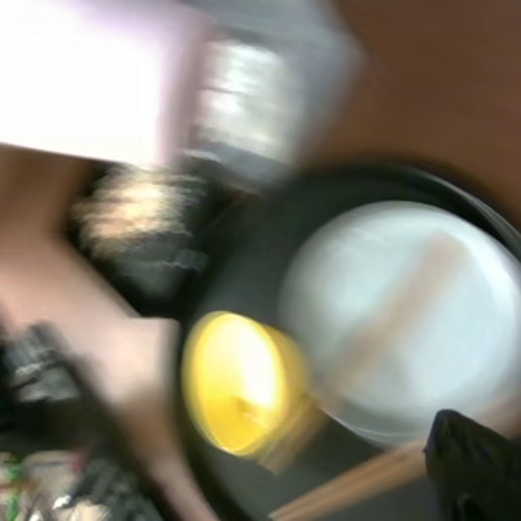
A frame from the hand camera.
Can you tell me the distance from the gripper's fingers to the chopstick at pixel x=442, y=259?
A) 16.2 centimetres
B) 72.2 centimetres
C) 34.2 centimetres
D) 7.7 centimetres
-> C
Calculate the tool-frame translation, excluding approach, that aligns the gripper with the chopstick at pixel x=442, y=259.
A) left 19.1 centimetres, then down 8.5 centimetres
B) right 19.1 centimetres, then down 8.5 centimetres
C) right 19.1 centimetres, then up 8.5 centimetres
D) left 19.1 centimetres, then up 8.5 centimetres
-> B
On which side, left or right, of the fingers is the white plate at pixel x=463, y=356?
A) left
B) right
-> B
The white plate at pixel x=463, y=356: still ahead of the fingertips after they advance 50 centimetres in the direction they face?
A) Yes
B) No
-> B
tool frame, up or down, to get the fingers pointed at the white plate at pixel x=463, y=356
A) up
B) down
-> B
